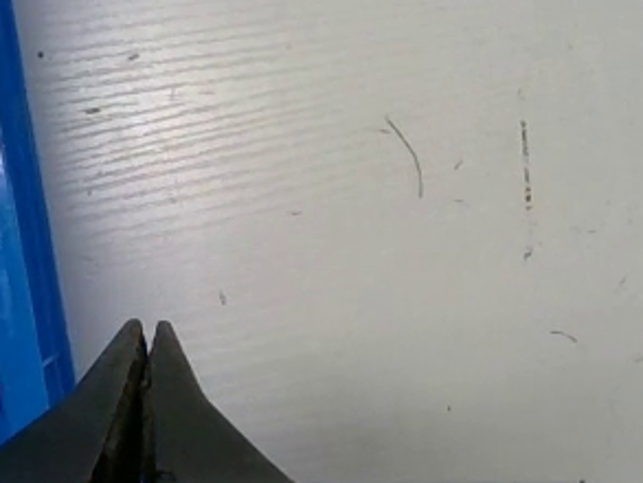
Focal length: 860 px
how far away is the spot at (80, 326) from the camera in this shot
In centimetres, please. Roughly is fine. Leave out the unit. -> 27
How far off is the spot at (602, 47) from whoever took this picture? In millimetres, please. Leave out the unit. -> 299
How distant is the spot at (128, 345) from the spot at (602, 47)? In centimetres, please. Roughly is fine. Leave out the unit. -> 22
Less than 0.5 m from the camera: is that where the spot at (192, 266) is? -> yes
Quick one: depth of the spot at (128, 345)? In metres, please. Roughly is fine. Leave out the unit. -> 0.13
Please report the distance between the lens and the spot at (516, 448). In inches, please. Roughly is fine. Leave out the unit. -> 11
